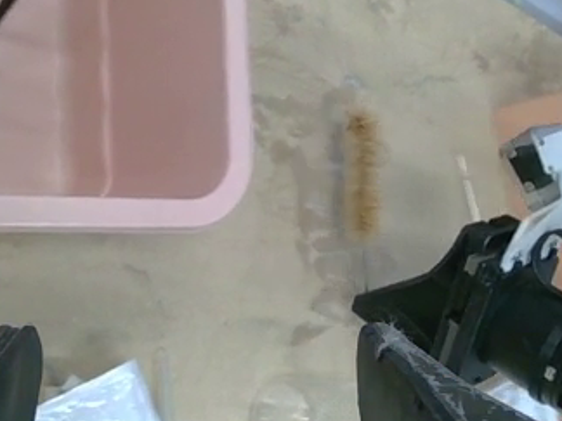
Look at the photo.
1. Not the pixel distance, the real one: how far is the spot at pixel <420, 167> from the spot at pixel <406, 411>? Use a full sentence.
As the crow flies, the spot at pixel <420, 167> to the spot at pixel <406, 411> is 0.498 m.
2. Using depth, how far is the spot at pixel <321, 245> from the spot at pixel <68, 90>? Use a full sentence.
The direct distance between the spot at pixel <321, 245> and the spot at pixel <68, 90> works out to 0.206 m.
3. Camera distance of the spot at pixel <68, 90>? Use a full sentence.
The distance between the lens and the spot at pixel <68, 90> is 0.412 m.
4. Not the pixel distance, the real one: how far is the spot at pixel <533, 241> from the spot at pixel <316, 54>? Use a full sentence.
In the real scene, the spot at pixel <533, 241> and the spot at pixel <316, 54> are separated by 0.216 m, point to point.
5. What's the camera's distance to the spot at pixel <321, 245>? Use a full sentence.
The spot at pixel <321, 245> sits 0.525 m from the camera.
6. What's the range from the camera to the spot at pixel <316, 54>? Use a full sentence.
The depth of the spot at pixel <316, 54> is 0.540 m.
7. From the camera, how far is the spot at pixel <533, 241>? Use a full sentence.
The spot at pixel <533, 241> lies at roughly 0.405 m from the camera.
